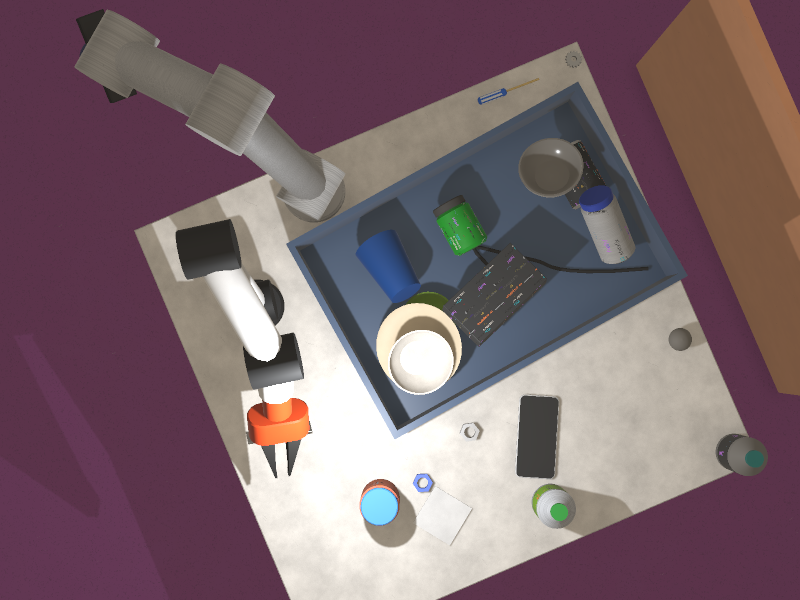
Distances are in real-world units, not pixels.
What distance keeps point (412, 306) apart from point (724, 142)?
2.822ft

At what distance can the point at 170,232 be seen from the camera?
2.570m

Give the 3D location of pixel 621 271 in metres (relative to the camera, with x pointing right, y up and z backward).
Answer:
(0.414, 0.053, -2.557)

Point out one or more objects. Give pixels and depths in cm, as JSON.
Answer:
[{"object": "bowl", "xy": [420, 362], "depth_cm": 250.8}]

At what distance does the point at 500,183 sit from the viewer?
101.13 inches

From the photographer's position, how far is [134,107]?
3381 millimetres

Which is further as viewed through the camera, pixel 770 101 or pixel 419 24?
pixel 419 24

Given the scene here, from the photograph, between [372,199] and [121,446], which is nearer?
[372,199]

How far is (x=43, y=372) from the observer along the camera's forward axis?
3.362m

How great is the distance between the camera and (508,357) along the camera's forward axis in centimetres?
255.9

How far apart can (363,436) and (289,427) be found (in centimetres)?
36.5

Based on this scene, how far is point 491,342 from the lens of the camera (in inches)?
100.78

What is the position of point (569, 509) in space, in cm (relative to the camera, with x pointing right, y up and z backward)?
(30.1, -37.2, -242.9)

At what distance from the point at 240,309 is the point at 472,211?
2.068 ft

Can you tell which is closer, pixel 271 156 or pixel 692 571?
pixel 271 156

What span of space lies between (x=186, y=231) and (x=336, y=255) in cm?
60.5

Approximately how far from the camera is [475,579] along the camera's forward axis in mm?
2549

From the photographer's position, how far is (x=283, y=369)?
210.3 centimetres
